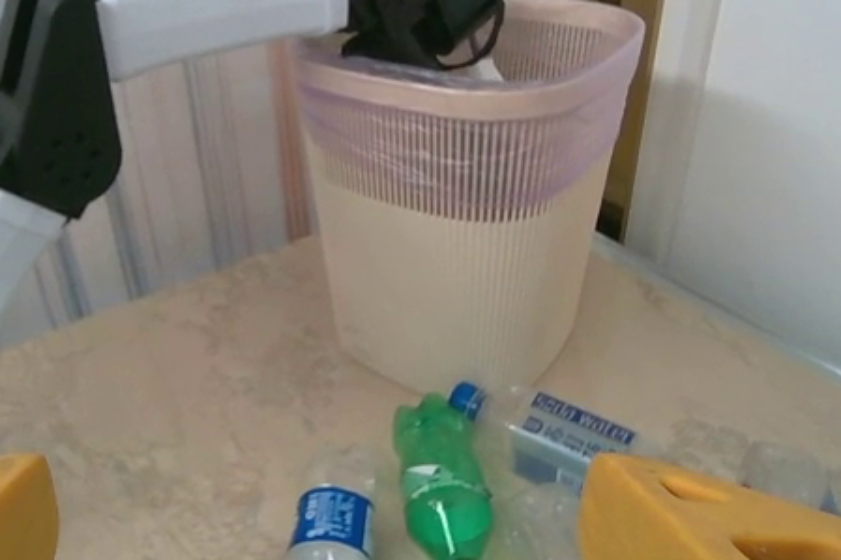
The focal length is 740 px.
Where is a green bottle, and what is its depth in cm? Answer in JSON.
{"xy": [448, 499], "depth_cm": 49.9}
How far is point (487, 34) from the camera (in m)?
0.664
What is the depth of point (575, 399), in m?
0.644
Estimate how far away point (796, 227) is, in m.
0.731
